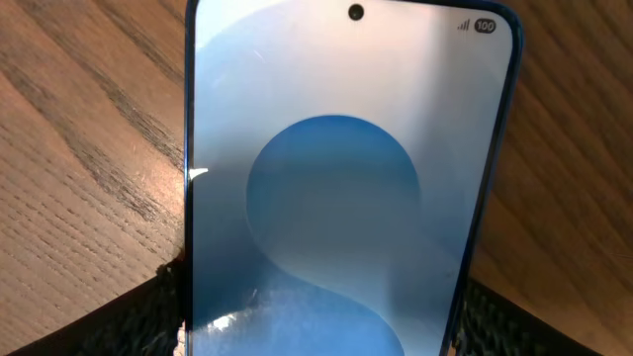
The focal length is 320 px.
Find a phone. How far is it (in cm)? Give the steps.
Position in the image: (350, 92)
Edge pixels: (185, 178), (490, 178)
Apparent span = 490 - 185 = 305 px
Physical span ≈ 7.5 cm
Depth = focal length × physical span / apparent span = 320 × 7.5 / 305 = 7.9 cm
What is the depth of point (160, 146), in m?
0.086
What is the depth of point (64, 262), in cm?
9.5
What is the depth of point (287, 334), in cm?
8.6
